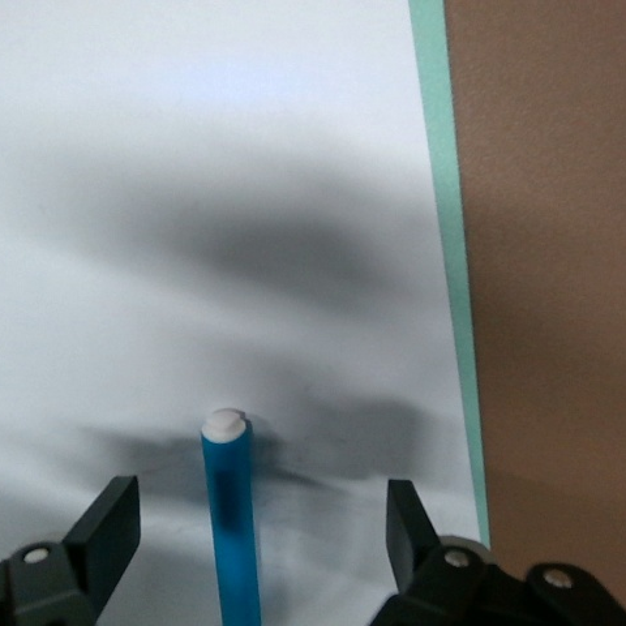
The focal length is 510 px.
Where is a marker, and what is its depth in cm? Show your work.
Position in the image: (230, 522)
Endpoints: (211, 519), (253, 517)
Size in the image = √((253 - 211)² + (519 - 517)²) = 42 px
Real size ≈ 1.5 cm
Depth = focal length × real size / size in the image = 510 × 1.5 / 42 = 18.2 cm
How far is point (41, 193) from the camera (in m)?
0.161
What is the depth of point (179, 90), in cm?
15.2
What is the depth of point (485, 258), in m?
0.165
